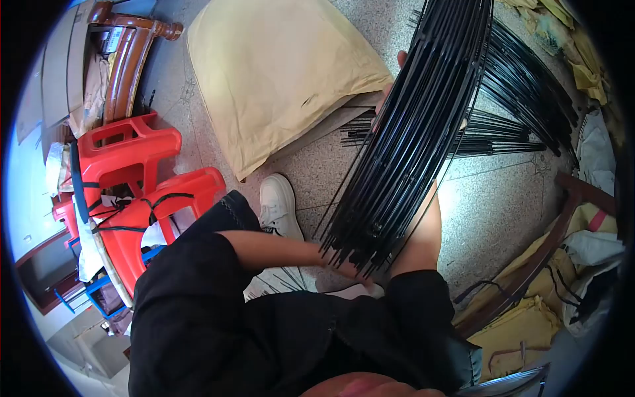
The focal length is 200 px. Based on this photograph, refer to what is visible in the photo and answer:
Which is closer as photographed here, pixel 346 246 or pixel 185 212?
pixel 346 246

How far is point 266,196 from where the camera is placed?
54.4 centimetres

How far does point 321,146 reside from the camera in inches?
20.49

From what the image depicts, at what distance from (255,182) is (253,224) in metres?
0.225

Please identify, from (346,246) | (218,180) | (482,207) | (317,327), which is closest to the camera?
(317,327)

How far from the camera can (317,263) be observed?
0.344 m

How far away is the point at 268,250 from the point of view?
0.302m

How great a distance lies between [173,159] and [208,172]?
1.057 ft

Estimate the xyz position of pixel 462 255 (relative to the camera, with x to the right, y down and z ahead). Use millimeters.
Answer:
(421, 185, 479)

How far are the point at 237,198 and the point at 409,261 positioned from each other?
345 mm

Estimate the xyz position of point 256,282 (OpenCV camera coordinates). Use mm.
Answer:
(-278, 383, 783)

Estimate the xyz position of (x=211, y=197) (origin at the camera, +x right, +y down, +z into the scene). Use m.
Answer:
(-0.362, 0.015, 0.607)

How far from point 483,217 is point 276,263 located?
1.780 feet

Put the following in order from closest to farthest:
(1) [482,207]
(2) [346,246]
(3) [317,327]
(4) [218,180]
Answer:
1. (3) [317,327]
2. (2) [346,246]
3. (1) [482,207]
4. (4) [218,180]

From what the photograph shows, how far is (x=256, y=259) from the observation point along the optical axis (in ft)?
0.950

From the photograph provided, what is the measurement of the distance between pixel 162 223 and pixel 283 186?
65.7 centimetres

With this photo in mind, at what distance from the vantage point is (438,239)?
0.278 meters

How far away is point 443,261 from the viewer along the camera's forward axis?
1.652 feet

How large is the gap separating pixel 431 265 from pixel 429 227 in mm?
65

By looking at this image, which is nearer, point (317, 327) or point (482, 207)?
point (317, 327)

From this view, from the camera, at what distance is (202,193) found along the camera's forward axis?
1.926 feet

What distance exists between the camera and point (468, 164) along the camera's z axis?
41.1 cm
